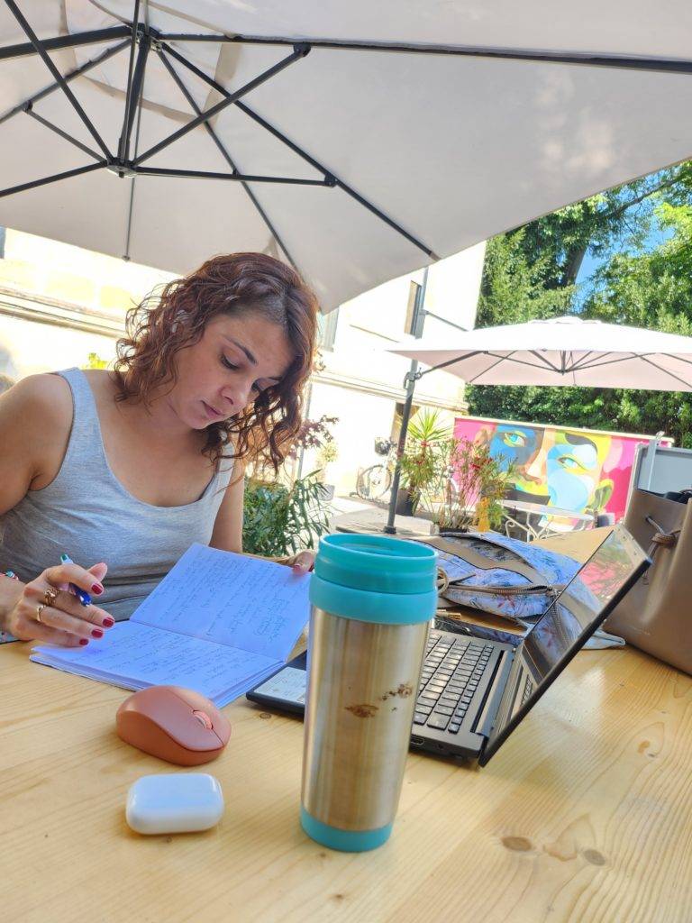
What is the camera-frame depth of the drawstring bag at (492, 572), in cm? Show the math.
Edge pixels: (423, 541), (568, 583)
True span across the view: about 35.4 cm
Apparent span = sqrt((568 - 423)^2 + (583 - 541)^2) = 151 px
Focal length: about 690 px
Depth = focal length * true span / apparent span = 690 * 35.4 / 151 = 161.8 cm
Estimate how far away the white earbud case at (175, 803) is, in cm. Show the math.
Edge pixels: (125, 807), (224, 802)
True span across the view: about 8.4 cm
Apparent span = sqrt((224 - 125)^2 + (807 - 802)^2) = 99 px
Depth = focal length * true span / apparent span = 690 * 8.4 / 99 = 58.5 cm
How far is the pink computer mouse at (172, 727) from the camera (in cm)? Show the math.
Edge pixels: (121, 705), (226, 746)
True span across the view: about 11.8 cm
Apparent span = sqrt((226 - 121)^2 + (746 - 705)^2) = 113 px
Depth = focal length * true span / apparent span = 690 * 11.8 / 113 = 72.1 cm
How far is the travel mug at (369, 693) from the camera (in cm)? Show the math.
Edge pixels: (375, 535), (359, 853)
True span across the view: about 25.6 cm
Apparent span = sqrt((375 - 359)^2 + (853 - 535)^2) = 318 px
Depth = focal length * true span / apparent span = 690 * 25.6 / 318 = 55.5 cm
